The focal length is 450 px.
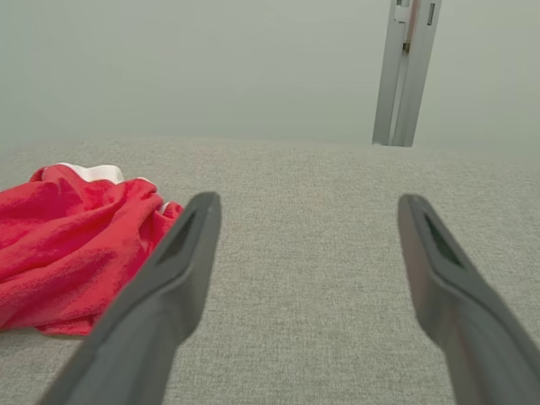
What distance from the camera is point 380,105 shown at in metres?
0.814

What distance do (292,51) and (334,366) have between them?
637 mm

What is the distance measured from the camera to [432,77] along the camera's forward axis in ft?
2.528

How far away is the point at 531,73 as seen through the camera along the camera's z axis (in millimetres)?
754

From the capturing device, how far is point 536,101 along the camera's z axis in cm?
78.1

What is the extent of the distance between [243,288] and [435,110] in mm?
645

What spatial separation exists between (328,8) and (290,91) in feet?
0.522

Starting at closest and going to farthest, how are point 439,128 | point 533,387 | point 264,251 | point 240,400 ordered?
point 533,387 → point 240,400 → point 264,251 → point 439,128

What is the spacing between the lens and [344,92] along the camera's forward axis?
0.805 metres

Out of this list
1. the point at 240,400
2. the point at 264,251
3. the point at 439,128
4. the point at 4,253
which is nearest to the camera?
the point at 240,400

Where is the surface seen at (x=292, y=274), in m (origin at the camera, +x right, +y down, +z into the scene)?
(0.016, 0.049, 0.306)

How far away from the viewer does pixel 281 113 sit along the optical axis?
0.832 metres

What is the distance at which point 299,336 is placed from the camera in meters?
0.264

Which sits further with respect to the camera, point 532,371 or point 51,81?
point 51,81

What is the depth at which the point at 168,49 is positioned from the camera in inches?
30.82

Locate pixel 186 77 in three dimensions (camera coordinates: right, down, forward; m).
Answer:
(-0.152, -0.231, 0.807)

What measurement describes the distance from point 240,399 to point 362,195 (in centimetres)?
22.1

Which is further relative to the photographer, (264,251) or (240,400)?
(264,251)

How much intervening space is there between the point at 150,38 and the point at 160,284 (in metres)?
0.783

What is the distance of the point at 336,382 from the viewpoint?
9.44 inches

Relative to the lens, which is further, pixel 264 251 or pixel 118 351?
pixel 264 251

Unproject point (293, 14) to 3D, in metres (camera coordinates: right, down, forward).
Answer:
(0.041, -0.325, 0.740)

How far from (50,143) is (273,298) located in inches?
14.75
